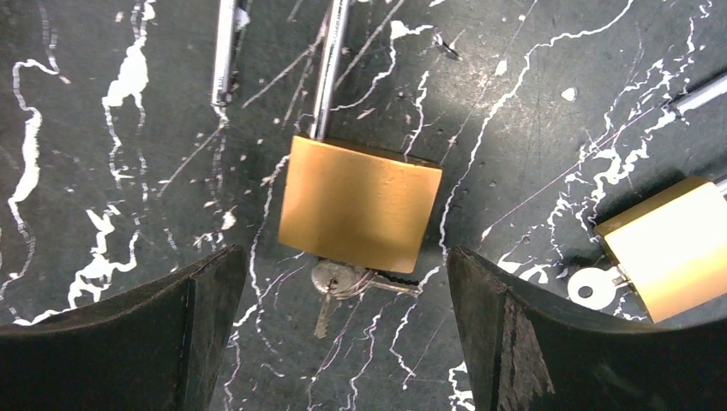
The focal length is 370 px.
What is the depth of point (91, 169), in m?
0.16
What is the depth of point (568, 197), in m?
0.15
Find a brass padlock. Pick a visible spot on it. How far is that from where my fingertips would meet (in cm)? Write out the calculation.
Where the fingertips would meet: pixel (344, 253), depth ~ 14.9 cm
Brass padlock: pixel (664, 237), depth ~ 13.5 cm
Ahead = object depth - fingertip depth = 13.5 - 14.9 = -1.4 cm
Right of the fingertips ~ 11.9 cm
Down from the fingertips ~ -0.7 cm
Total distance = sqrt(ahead**2 + right**2 + down**2) = sqrt((-1.4)**2 + 11.9**2 + (-0.7)**2) = 12.0 cm
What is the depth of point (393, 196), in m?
0.14
